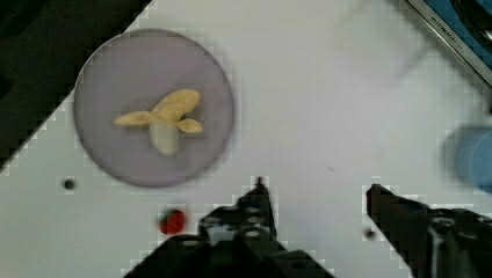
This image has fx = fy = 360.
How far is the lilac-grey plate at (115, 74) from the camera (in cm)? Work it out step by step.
True size: about 23.6 cm
Edge pixels: (73, 108), (233, 108)
Size in the image = 233 - 73 = 160 px
Depth = focal length * true size / size in the image = 360 * 23.6 / 160 = 53.1 cm
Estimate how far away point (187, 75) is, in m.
0.539
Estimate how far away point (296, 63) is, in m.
0.554
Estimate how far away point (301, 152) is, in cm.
55.5
